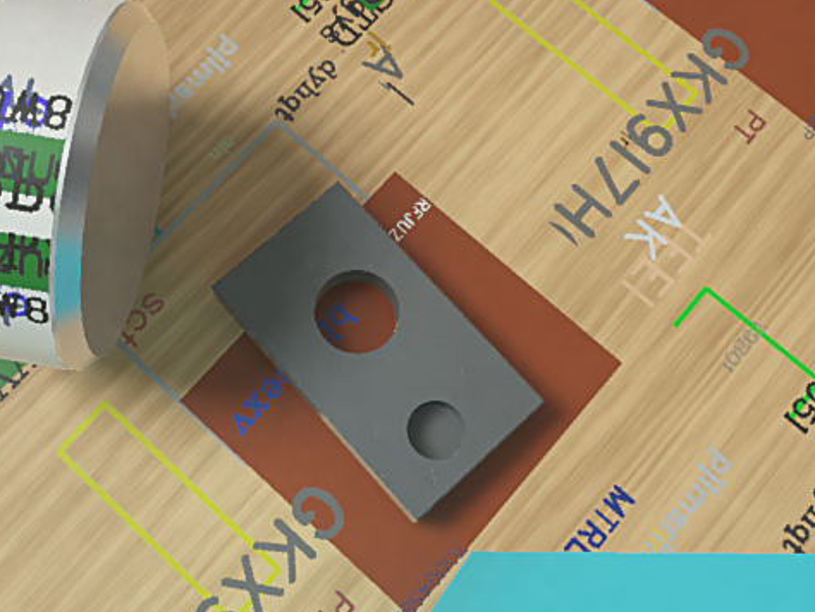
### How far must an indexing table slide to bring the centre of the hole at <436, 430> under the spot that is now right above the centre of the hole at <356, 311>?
Approx. 35 millimetres.

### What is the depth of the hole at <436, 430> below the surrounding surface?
Approx. 7 millimetres.

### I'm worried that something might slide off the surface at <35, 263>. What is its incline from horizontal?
Approx. 38°.

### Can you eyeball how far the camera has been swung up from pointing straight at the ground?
Approx. 13°.

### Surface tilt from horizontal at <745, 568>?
Approx. 90°.

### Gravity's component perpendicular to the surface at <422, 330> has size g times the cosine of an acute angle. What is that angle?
Approx. 0°.

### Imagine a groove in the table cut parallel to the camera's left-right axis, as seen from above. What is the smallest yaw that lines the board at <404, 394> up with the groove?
Approx. 47°.

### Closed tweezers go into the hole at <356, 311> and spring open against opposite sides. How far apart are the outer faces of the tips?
Approx. 22 millimetres.

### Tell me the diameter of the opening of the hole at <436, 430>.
Approx. 14 millimetres.

